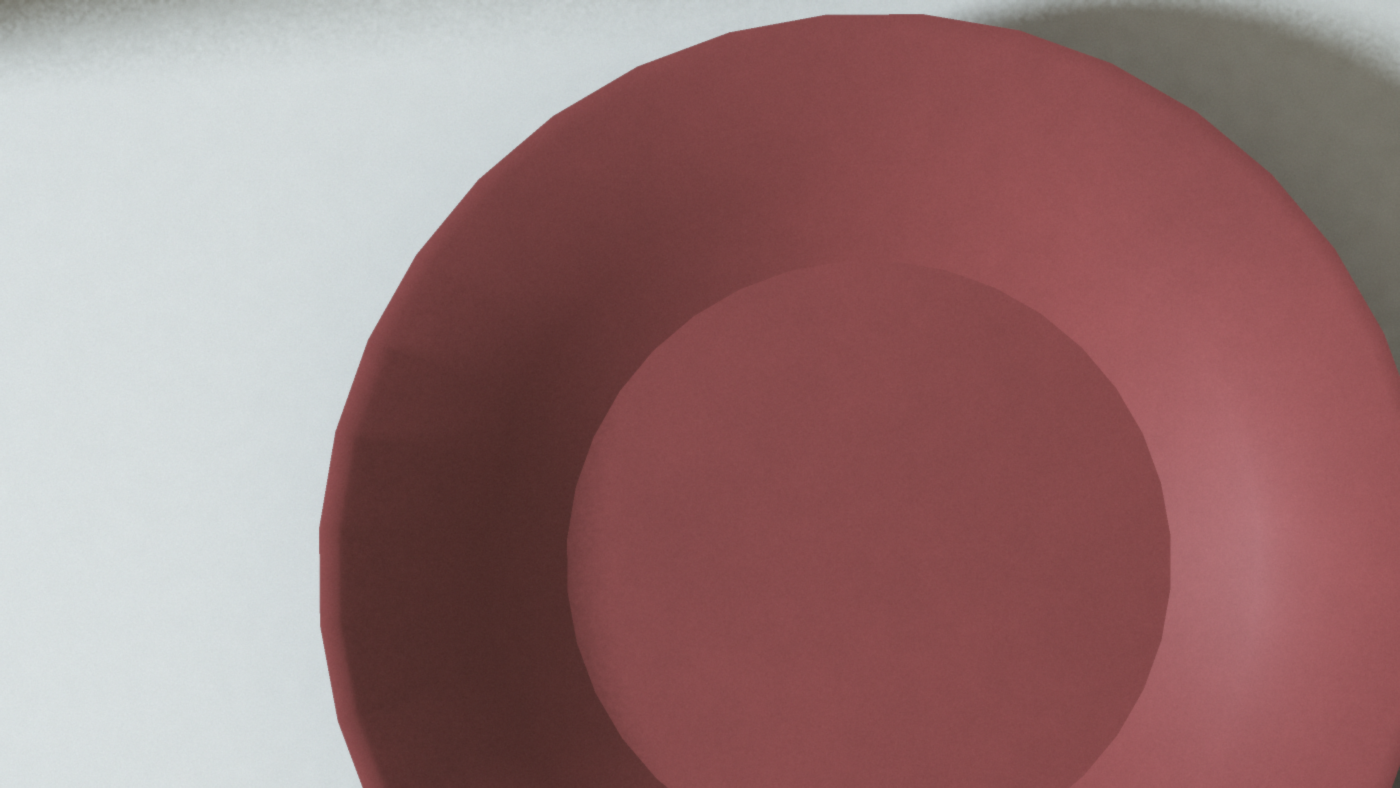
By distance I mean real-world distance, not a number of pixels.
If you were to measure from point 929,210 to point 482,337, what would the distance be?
0.08 meters

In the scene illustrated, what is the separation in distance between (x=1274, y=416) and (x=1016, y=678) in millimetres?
62

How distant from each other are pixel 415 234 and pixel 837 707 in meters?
0.11

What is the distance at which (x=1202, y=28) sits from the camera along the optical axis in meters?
0.42

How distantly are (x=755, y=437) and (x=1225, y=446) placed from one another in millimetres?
79

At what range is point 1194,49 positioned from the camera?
0.42 metres

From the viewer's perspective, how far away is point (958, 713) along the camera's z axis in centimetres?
41.5

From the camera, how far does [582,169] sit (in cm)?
39.8

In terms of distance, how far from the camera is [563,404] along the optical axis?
1.350 feet

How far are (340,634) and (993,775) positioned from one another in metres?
0.11

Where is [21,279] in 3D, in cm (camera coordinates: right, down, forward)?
(-11.7, -2.0, 41.8)

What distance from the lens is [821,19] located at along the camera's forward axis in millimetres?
394

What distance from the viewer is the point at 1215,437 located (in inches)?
16.14

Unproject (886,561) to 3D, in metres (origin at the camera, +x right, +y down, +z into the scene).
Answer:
(0.032, 0.029, 0.415)

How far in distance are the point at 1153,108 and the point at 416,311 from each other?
0.12 meters

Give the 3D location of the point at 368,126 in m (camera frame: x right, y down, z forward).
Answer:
(-0.057, -0.046, 0.418)

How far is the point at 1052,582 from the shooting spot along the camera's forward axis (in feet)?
1.36

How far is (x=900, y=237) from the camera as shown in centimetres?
41.2
